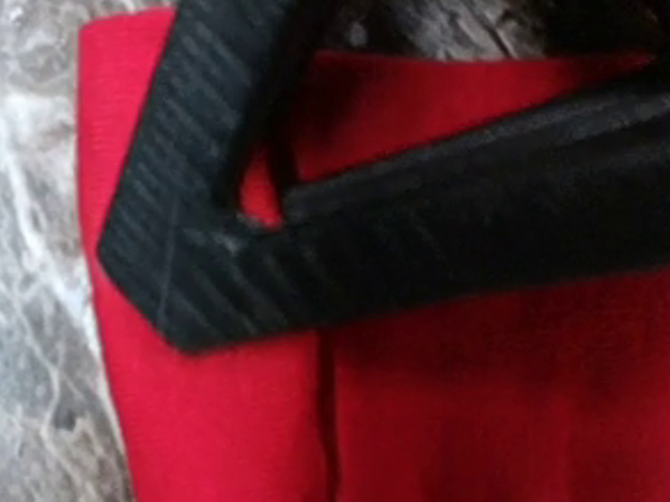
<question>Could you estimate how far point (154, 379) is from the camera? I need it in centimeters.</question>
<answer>Roughly 8.1 centimeters from the viewpoint.</answer>
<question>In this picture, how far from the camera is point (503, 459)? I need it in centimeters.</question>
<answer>Approximately 9.8 centimeters.</answer>
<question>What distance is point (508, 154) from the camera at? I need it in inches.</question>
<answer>Maybe 2.6 inches.</answer>
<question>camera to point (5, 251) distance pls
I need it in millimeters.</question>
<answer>That's 89 millimeters.</answer>
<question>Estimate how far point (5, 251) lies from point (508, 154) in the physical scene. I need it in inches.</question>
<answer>I get 2.3 inches.</answer>
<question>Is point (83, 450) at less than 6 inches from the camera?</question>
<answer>yes</answer>
